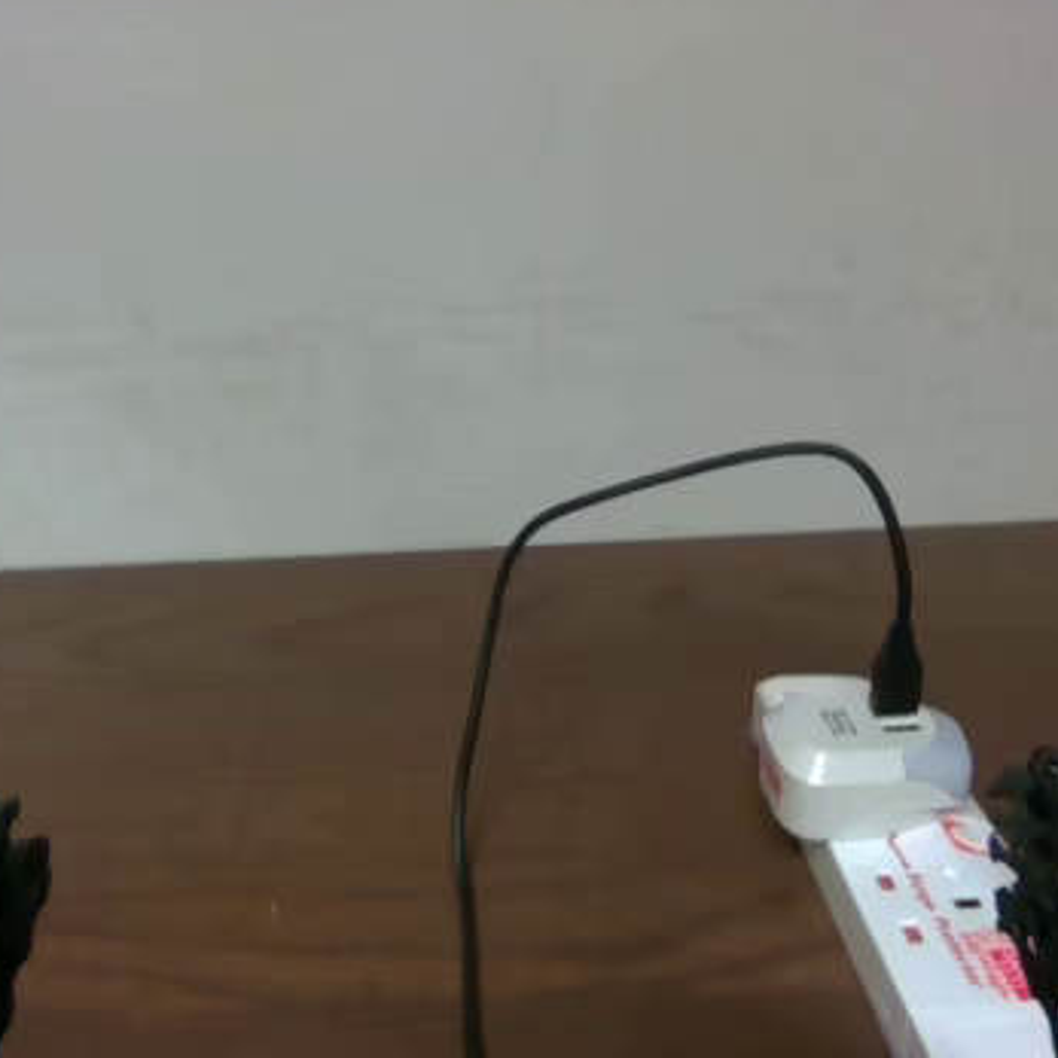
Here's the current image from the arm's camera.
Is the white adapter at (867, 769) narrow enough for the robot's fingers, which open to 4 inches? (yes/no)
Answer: Yes.
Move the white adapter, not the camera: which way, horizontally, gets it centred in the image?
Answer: Left.
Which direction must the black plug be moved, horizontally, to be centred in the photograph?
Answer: Left.
